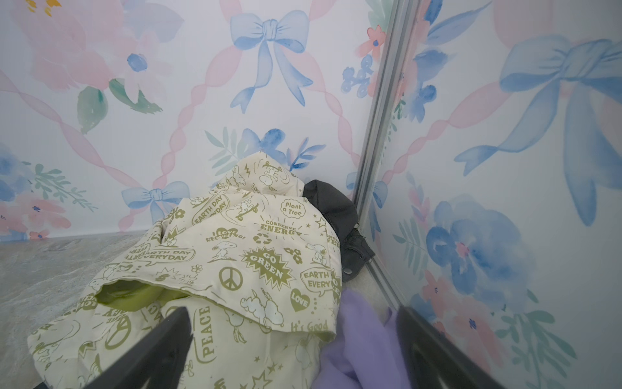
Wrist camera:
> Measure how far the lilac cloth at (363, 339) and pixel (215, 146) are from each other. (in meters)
Approximately 0.428 m.
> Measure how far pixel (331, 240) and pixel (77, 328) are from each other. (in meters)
Approximately 0.388 m.
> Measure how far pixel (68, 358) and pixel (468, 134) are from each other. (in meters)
Approximately 0.589 m.
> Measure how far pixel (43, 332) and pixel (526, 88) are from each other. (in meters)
Approximately 0.690 m.
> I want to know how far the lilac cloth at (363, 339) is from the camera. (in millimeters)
259 mm, roughly.
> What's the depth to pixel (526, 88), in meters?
Roughly 0.243 m from the viewpoint.
